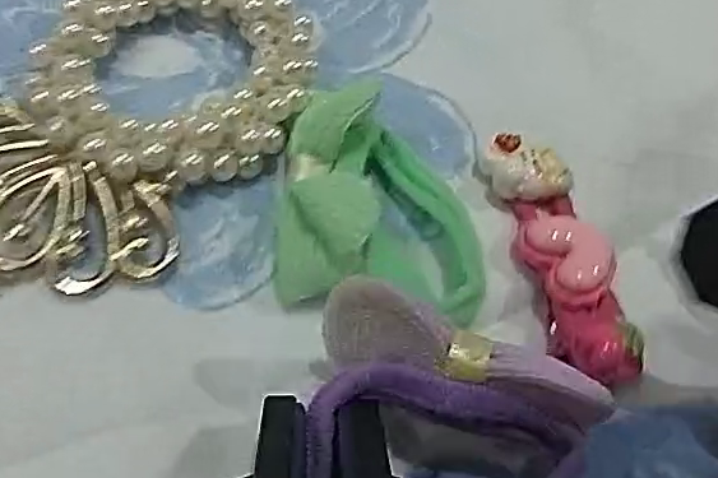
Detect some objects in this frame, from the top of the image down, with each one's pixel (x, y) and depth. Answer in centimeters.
- green bow hair tie: [342, 165]; 14.6 cm
- pink hair clip: [574, 265]; 14.8 cm

